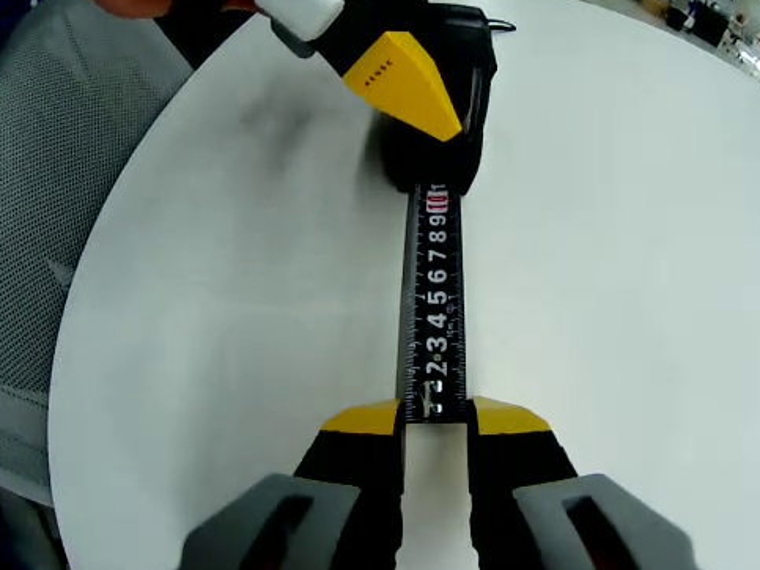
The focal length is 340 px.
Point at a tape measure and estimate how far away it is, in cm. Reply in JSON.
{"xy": [431, 364], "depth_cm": 12.1}
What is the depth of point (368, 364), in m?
0.134
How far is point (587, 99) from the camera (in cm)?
24.0
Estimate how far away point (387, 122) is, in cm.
20.9
